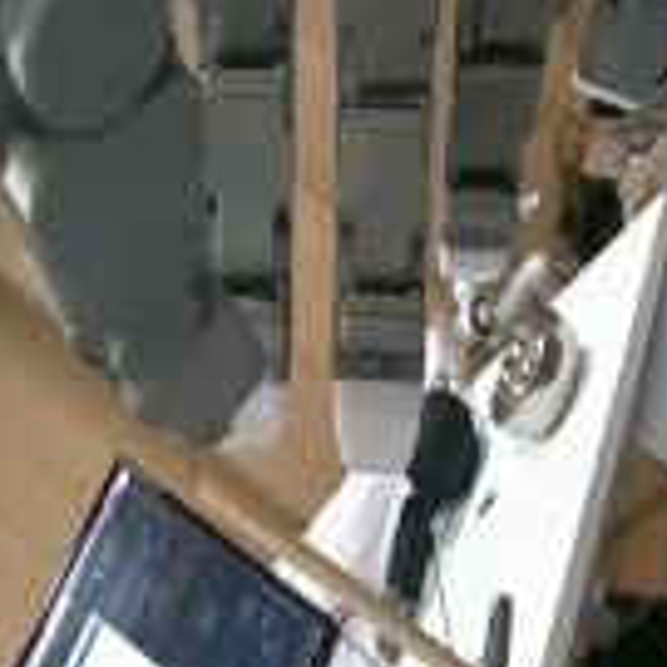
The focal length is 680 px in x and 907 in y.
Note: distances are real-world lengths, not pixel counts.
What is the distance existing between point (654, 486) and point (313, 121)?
195.5 centimetres

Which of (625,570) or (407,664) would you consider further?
(625,570)

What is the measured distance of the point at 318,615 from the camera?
0.828 m

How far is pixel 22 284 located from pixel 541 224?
2.219m

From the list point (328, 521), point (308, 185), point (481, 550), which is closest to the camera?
point (481, 550)

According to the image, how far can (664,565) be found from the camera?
65.19 inches

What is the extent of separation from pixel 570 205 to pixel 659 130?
28.32 inches

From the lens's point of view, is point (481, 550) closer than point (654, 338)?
No

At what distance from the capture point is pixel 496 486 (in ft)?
2.535

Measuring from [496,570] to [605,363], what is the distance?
18.8 centimetres

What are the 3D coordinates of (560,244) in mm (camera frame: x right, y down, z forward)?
(1061, -314, 3125)

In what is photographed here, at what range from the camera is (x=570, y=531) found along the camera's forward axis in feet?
1.825

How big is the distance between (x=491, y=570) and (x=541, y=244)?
2617 millimetres

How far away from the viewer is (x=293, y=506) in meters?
2.388

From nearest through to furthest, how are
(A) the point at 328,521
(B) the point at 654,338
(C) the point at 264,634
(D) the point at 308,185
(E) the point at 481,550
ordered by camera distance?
(B) the point at 654,338, (E) the point at 481,550, (C) the point at 264,634, (A) the point at 328,521, (D) the point at 308,185

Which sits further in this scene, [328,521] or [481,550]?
[328,521]

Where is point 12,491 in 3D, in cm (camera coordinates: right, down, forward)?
(-115.5, 42.8, 247.1)

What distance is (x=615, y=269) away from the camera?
2.302ft

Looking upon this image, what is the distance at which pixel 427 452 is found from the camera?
872mm

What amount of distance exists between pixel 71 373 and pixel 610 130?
2172mm

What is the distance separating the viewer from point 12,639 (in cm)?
235.4

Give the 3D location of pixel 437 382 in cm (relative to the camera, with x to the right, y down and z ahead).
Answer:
(15.5, 5.5, 101.4)

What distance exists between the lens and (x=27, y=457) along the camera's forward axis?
250.7 centimetres
